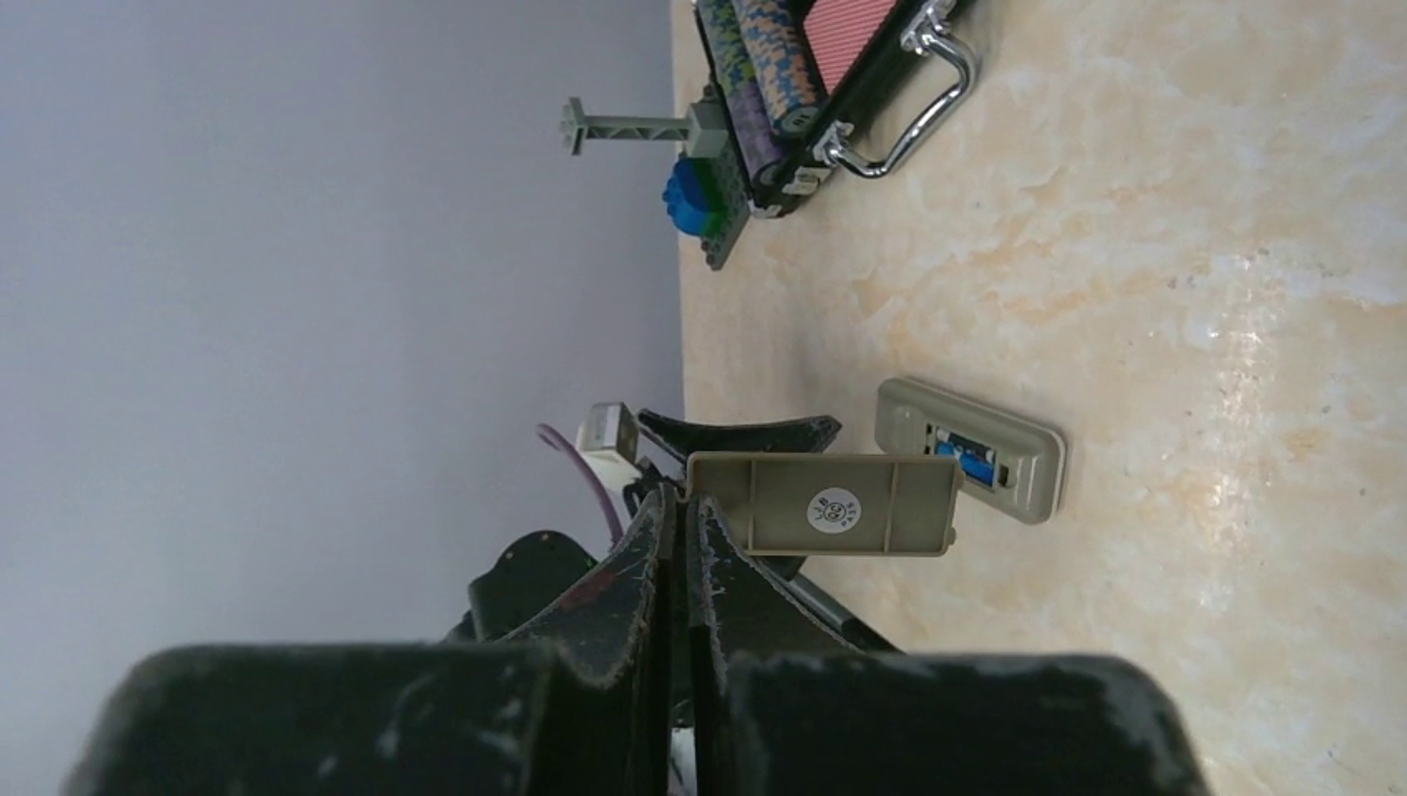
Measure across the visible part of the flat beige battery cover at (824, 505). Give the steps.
Real size ≈ 2.2 cm
Opposite edges: (824, 555), (825, 455)
Apparent size = √((825 - 824)² + (555 - 455)²) = 100 px
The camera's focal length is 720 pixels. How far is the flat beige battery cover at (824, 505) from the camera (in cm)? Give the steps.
Distance from the camera = focal length × real size / apparent size = 720 × 2.2 / 100 = 15.8 cm
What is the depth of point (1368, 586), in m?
0.248
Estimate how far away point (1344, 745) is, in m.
0.261
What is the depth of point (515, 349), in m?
0.757
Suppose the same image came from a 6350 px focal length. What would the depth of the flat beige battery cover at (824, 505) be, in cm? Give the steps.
Distance from the camera = focal length × real size / apparent size = 6350 × 2.2 / 100 = 139.7 cm
